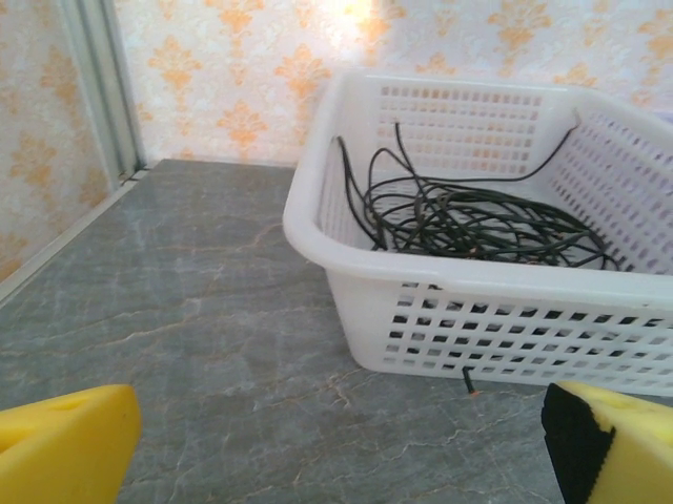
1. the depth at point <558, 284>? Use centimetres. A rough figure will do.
Depth: 14 cm.
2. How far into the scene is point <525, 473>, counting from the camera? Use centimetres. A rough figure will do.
19 cm, roughly.
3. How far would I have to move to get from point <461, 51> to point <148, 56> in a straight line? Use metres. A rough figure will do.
Straight line: 0.34 m.
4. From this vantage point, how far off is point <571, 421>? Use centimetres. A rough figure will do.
Somewhere near 8 cm.
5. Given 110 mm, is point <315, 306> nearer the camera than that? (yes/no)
No
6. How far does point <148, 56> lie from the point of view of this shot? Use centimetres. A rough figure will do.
Point <148, 56> sits about 45 cm away.
